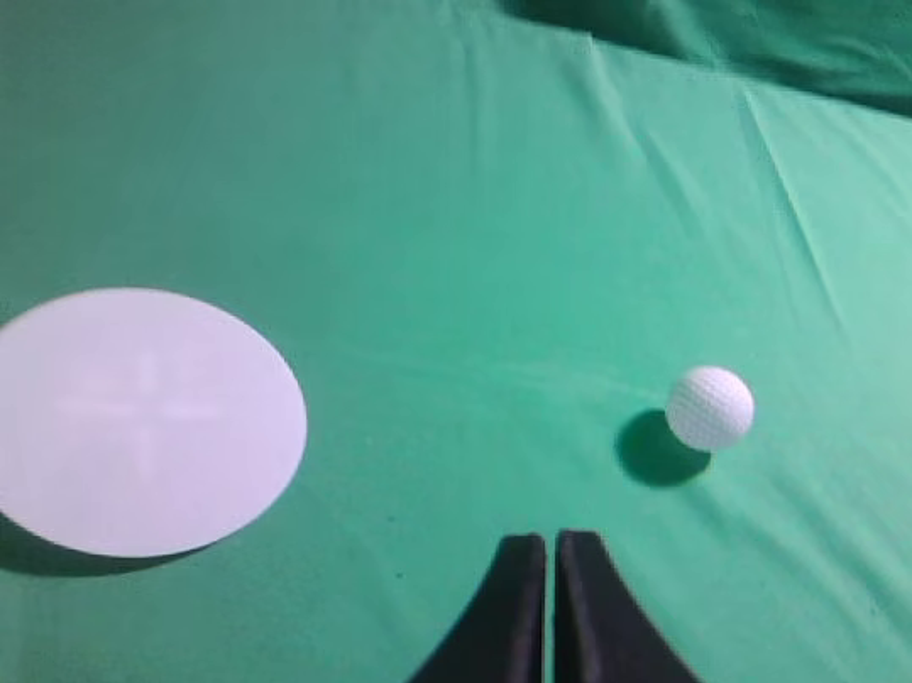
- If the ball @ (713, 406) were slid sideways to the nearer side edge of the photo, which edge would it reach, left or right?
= right
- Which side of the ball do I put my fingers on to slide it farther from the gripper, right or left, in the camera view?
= left
